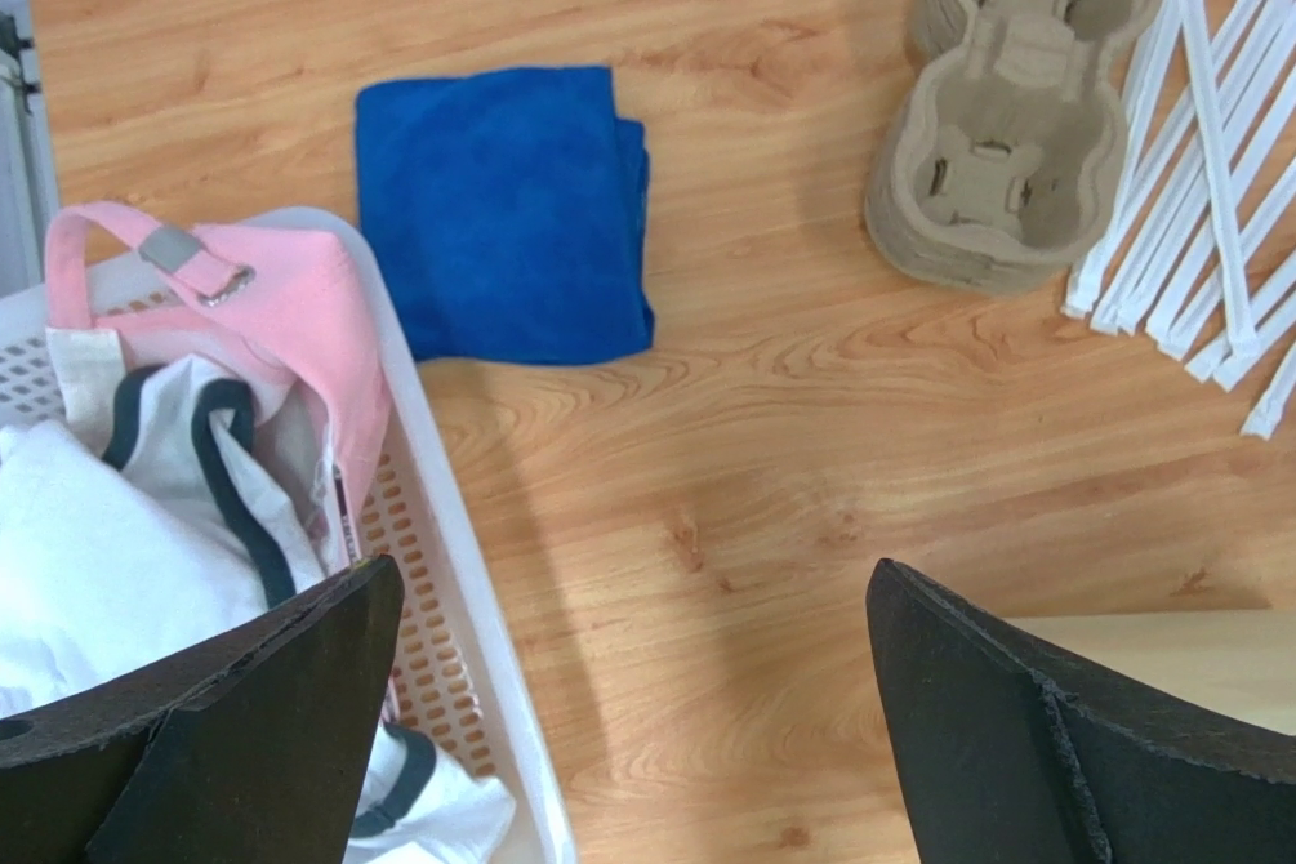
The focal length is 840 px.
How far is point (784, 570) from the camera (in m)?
0.471
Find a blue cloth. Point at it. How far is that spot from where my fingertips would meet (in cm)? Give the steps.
Where the fingertips would meet: pixel (633, 579), depth ≈ 14.9 cm
Blue cloth: pixel (502, 159), depth ≈ 46.3 cm
Forward = object depth − fingertip depth = 46.3 − 14.9 = 31.4 cm
Right of the fingertips ≈ -7.4 cm
Down from the fingertips ≈ -19.2 cm
Total distance = √(forward² + right² + down²) = √(31.4² + (-7.4)² + (-19.2)²) = 37.5 cm
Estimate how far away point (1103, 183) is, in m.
0.394
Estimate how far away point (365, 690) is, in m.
0.129
